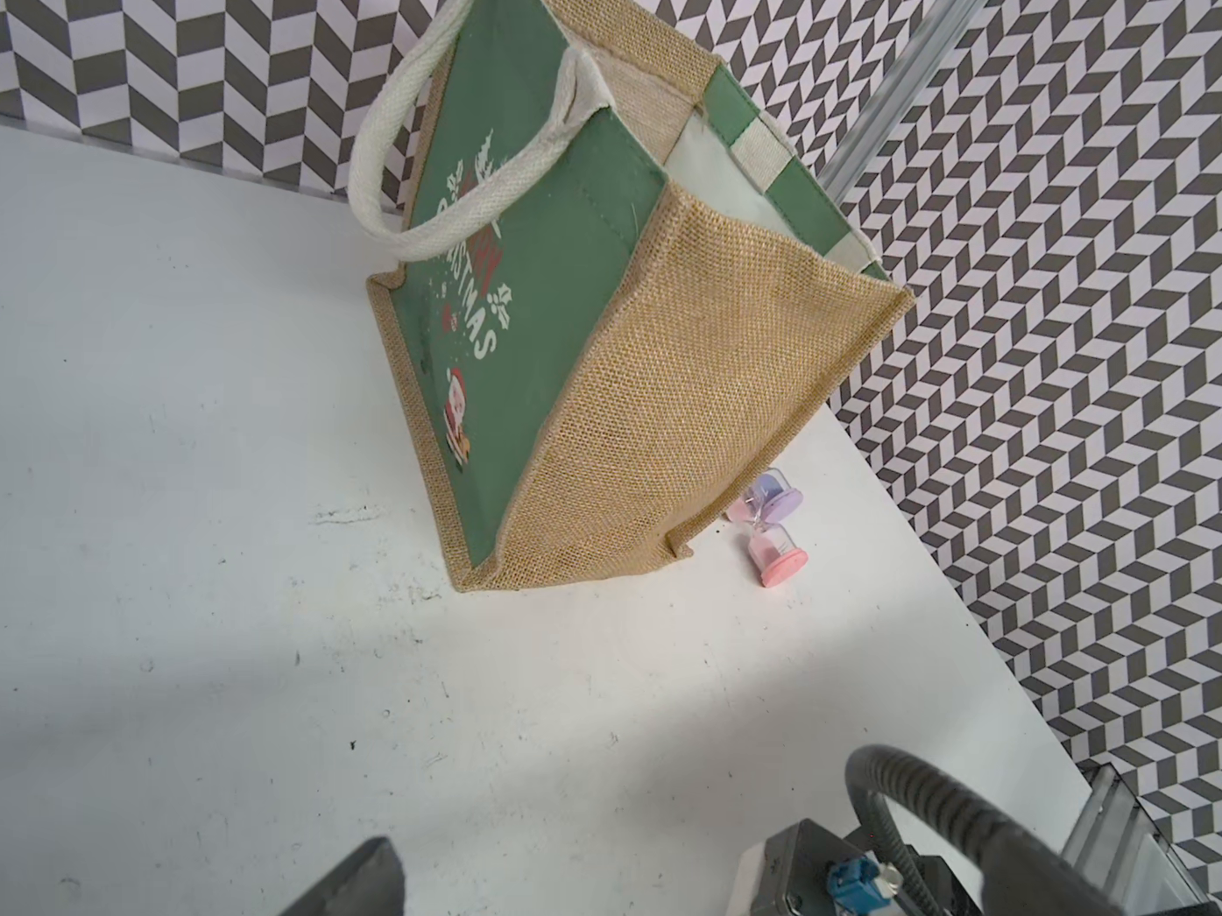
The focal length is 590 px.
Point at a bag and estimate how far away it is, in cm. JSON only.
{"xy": [636, 297], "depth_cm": 22.7}
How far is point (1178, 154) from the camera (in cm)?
53.9
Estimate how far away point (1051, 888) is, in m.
0.075
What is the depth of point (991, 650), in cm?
63.7
